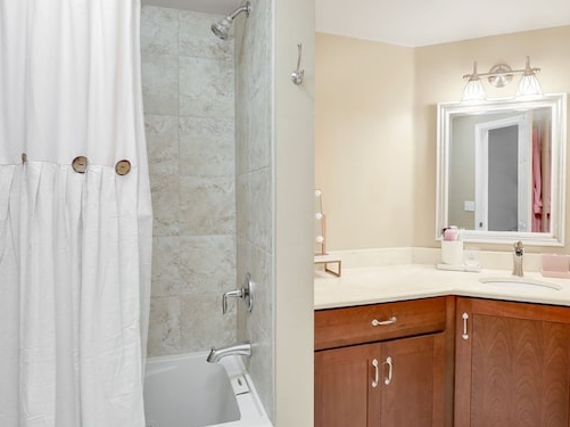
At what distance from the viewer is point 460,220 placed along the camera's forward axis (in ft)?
8.38

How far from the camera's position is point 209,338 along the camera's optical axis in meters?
2.28

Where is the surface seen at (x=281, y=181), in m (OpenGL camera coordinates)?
(-0.01, 0.11, -1.46)

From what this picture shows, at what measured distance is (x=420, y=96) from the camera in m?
2.63

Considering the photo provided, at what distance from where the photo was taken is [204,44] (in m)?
2.18

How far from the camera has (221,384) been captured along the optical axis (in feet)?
6.95

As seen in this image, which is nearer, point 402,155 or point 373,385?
point 373,385

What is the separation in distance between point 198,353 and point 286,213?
3.82 ft

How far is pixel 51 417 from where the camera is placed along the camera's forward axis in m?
1.34

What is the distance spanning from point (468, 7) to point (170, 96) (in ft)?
5.39

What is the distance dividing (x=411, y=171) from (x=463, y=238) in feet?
1.78

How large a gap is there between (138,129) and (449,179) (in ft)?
6.39

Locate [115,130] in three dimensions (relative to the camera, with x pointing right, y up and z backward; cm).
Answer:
(-56, 28, -139)

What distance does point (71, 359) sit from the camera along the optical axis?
139 centimetres

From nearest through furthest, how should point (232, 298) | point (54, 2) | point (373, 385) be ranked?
point (54, 2) → point (373, 385) → point (232, 298)

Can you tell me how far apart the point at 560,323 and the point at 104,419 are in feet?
6.13

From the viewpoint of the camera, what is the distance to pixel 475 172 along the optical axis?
2.49 metres

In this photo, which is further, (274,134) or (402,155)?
(402,155)

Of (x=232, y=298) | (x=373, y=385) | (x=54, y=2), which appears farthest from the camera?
(x=232, y=298)

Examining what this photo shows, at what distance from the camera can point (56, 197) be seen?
1.35 meters

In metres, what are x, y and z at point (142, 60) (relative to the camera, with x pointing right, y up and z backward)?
(-0.72, 0.78, -2.11)

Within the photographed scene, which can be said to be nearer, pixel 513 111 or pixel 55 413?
pixel 55 413

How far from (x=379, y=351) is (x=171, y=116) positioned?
5.10ft
